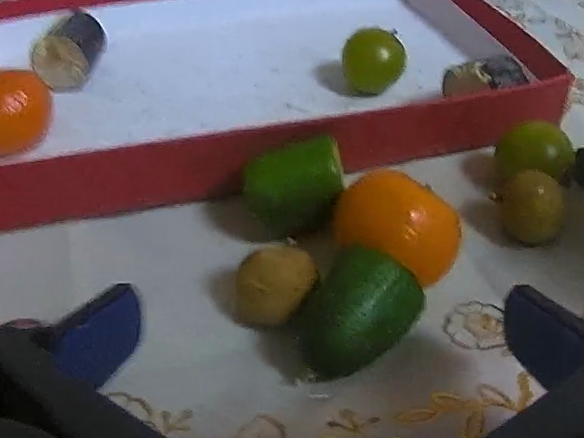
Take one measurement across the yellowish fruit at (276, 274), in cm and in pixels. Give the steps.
Physical size ≈ 2.9 cm
Opposite edges: (242, 322), (297, 247)
Size in the image = √((297 − 242)² + (322 − 247)²) = 93 px
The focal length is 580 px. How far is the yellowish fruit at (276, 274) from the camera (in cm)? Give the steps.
Distance from the camera = focal length × physical size / size in the image = 580 × 2.9 / 93 = 18.1 cm
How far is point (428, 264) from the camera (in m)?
0.177
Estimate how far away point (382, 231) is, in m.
0.176
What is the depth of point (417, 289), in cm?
16.7
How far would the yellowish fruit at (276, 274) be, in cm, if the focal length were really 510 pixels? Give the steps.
Distance from the camera = focal length × physical size / size in the image = 510 × 2.9 / 93 = 15.9 cm
